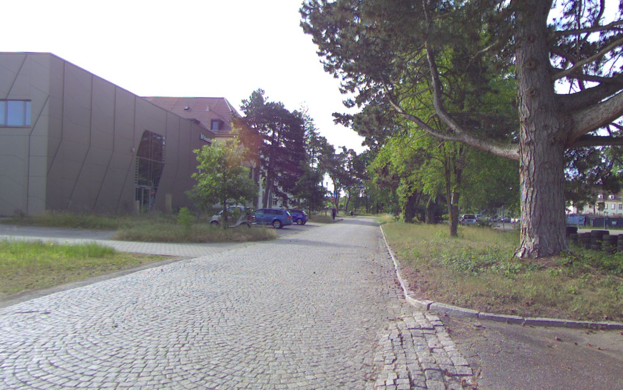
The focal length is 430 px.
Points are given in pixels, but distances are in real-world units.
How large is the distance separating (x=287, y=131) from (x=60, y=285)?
5512cm

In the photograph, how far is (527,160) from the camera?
9.18m

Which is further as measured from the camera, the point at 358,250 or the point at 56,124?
the point at 56,124

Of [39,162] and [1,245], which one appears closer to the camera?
[1,245]

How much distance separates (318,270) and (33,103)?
2583cm

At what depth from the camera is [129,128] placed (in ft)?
121

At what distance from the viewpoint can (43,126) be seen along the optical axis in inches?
1096

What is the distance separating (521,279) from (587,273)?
156 centimetres

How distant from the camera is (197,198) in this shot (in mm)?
22730

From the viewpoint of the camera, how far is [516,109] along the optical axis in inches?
373

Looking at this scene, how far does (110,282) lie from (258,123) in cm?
5513

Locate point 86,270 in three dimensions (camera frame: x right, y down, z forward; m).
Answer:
(-4.86, 1.57, 9.59)

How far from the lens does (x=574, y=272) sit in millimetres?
7611

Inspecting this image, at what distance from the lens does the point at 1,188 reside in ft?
91.9

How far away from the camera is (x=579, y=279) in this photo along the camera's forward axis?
7.04m

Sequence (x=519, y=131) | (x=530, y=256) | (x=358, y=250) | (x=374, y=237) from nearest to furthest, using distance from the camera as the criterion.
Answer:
(x=530, y=256), (x=519, y=131), (x=358, y=250), (x=374, y=237)

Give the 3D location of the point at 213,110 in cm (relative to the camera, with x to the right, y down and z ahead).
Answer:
(-1602, -1333, 7204)

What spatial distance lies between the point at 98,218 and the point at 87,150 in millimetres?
10988

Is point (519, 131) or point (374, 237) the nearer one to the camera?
point (519, 131)

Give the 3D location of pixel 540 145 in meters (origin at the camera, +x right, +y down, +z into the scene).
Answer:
(5.03, -1.05, 9.07)

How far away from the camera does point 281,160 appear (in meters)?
61.9

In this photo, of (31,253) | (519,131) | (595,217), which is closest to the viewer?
(519,131)

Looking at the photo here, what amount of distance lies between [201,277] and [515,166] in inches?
285
